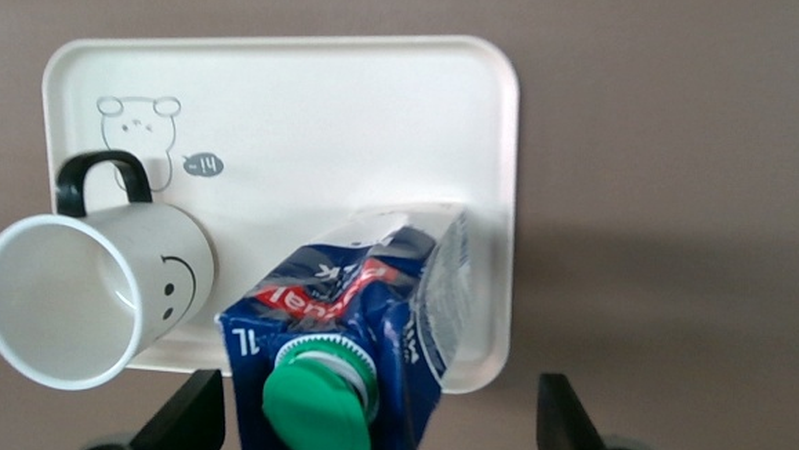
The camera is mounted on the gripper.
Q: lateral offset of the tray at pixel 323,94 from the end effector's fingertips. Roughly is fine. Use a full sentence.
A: The horizontal offset in the image from the tool tip to the tray at pixel 323,94 is 5 cm left.
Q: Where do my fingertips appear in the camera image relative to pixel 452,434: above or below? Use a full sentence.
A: The fingertips appear above pixel 452,434 in the camera image.
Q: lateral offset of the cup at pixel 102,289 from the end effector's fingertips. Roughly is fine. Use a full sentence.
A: The horizontal offset in the image from the tool tip to the cup at pixel 102,289 is 20 cm left.
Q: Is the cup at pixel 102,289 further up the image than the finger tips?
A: Yes.
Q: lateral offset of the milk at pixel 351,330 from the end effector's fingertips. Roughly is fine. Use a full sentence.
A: The horizontal offset in the image from the tool tip to the milk at pixel 351,330 is 1 cm left.
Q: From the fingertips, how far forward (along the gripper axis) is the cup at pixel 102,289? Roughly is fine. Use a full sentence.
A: The forward distance from the fingertips along the tool axis to the cup at pixel 102,289 is 19 cm.
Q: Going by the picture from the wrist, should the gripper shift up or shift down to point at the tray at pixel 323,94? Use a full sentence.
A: To face the tray at pixel 323,94 head-on, the arm should shift in its camera frame up.
